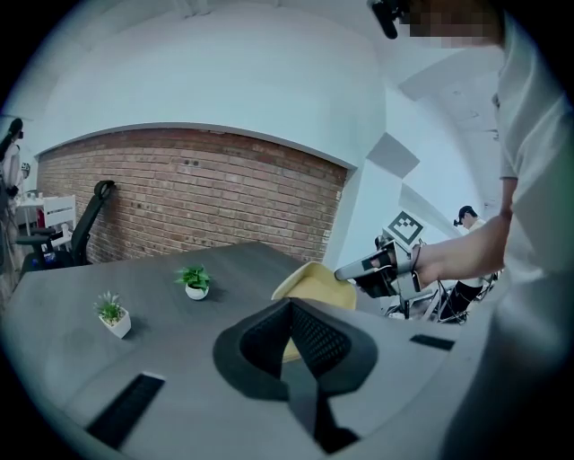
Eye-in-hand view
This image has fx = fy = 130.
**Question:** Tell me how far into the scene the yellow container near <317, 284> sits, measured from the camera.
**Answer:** 271 millimetres, roughly.

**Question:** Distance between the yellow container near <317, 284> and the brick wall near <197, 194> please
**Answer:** It comes to 938 millimetres.

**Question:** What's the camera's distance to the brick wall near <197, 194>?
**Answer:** Around 811 millimetres.

